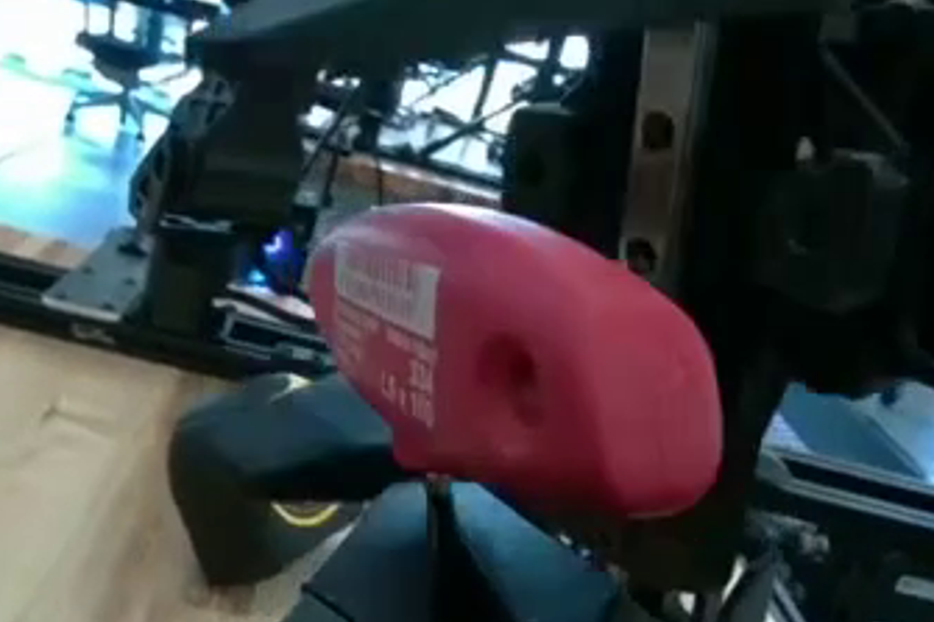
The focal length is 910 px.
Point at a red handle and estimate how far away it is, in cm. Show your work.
Pixel: (525, 361)
Endpoints: (486, 482), (547, 229)
Apparent span = sqrt((547 - 486)^2 + (482 - 229)^2) = 260 px
Real span ≈ 2.5 cm
Depth = focal length * real span / apparent span = 910 * 2.5 / 260 = 8.8 cm
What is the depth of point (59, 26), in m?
4.085
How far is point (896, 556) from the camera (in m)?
0.606
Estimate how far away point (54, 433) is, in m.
0.472
